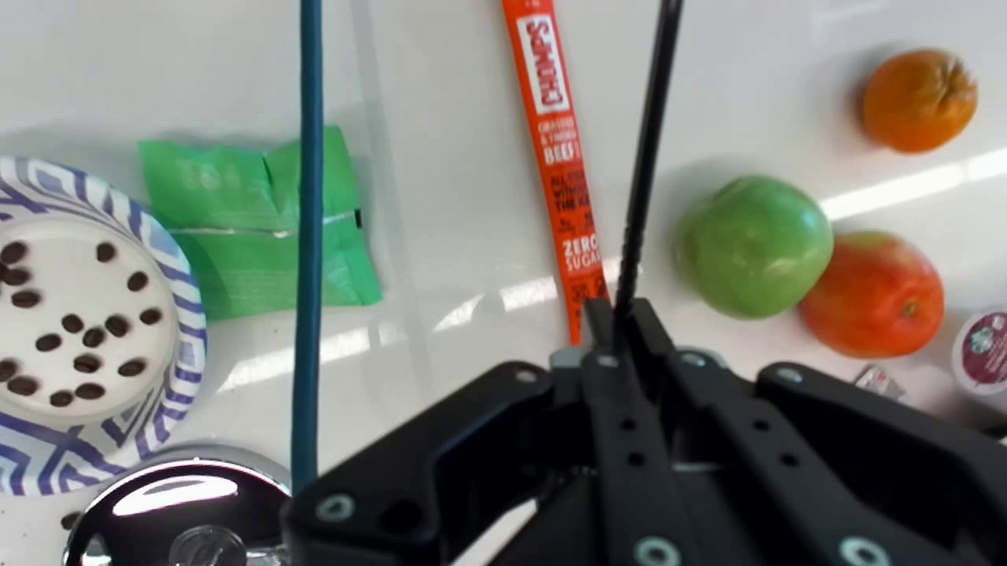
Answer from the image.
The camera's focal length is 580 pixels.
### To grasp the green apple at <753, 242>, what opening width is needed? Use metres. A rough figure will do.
The green apple at <753, 242>: about 0.07 m.

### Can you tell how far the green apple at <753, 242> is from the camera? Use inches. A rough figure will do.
Close to 11 in.

